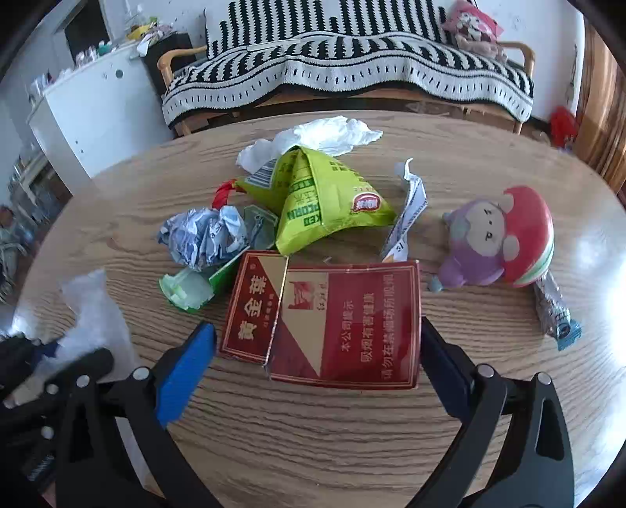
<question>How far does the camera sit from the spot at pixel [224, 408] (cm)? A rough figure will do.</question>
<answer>~10 centimetres</answer>
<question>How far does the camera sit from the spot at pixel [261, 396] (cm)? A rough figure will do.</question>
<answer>~11 centimetres</answer>
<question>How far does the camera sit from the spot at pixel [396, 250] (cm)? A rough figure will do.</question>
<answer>~13 centimetres</answer>
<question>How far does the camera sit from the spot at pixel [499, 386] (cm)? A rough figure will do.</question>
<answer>~5 centimetres</answer>
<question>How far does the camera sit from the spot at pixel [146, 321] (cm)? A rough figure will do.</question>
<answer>~14 centimetres</answer>
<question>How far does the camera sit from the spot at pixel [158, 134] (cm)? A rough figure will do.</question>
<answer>~126 centimetres</answer>
